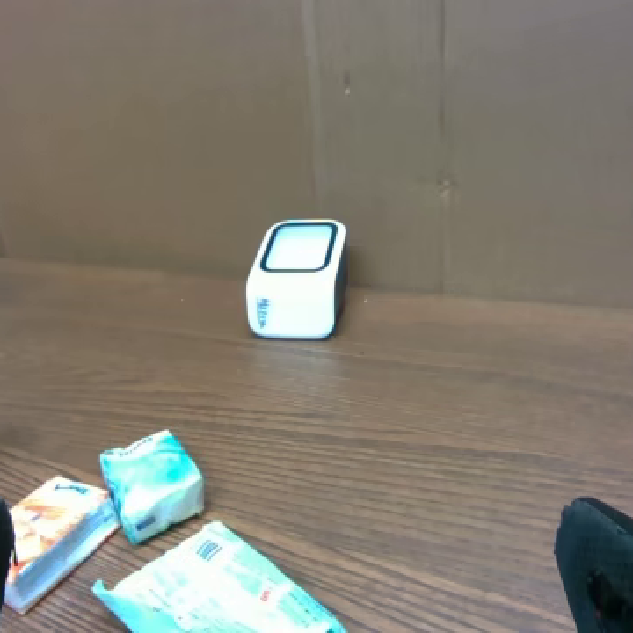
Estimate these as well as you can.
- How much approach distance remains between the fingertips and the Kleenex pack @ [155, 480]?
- about 203mm
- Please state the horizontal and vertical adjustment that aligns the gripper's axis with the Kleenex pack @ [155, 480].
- left: 83mm; down: 167mm
